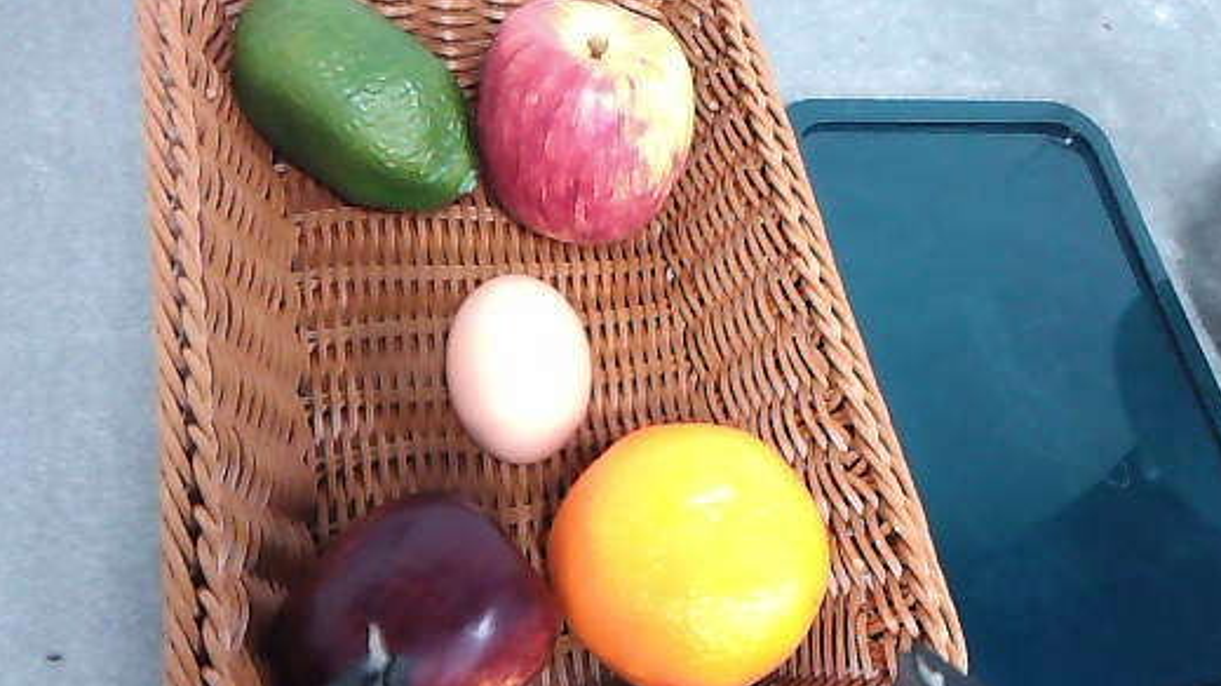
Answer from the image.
When the basket @ (304, 308) is moved to the green fruit @ (343, 92), is the motion up or down in the image?
1: down
2: up
2: up

Which horizontal direction does the basket @ (304, 308) take toward the apple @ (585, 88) in this image, right or left?
1: left
2: right
2: right

How must the orange fruit @ (689, 539) translate in the camera frame (left/right, up/down, forward/back) to arrive where the apple @ (585, 88) is?
1: 0.030 metres left, 0.130 metres down, 0.047 metres forward
2: 0.030 metres right, 0.130 metres down, 0.047 metres forward
3: 0.030 metres left, 0.130 metres up, 0.047 metres forward
4: 0.030 metres right, 0.130 metres up, 0.047 metres forward
3: 0.030 metres left, 0.130 metres up, 0.047 metres forward

Compared with 0.16 metres, is the orange fruit @ (689, 539) wider?
1: No
2: Yes
1: No

To bring the apple to the green fruit @ (343, 92), is the motion to the right or to the left in the image?
1: right
2: left
2: left

